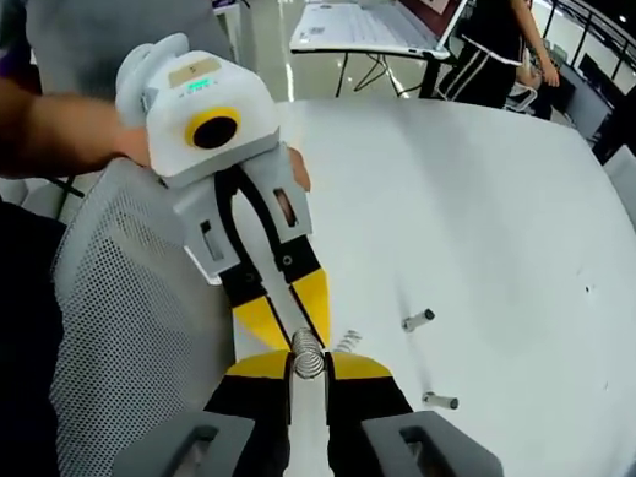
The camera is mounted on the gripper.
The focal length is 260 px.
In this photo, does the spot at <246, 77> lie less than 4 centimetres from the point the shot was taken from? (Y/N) N
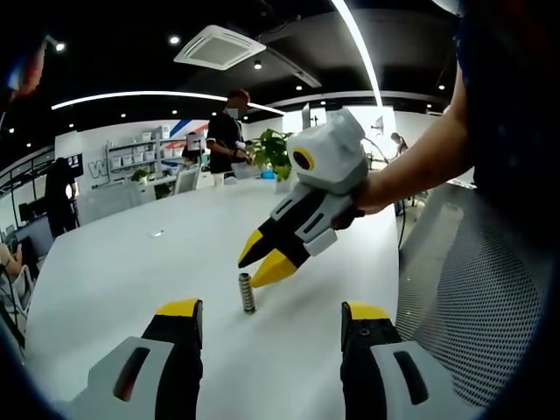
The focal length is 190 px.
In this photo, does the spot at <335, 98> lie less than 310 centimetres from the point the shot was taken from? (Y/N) N
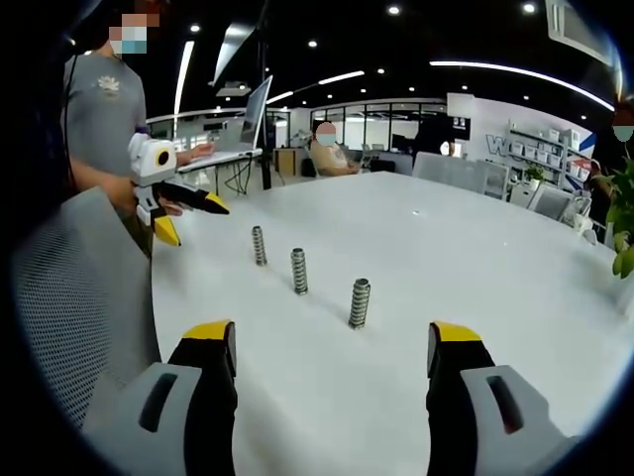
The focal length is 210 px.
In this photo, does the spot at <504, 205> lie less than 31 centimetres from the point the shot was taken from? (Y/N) N
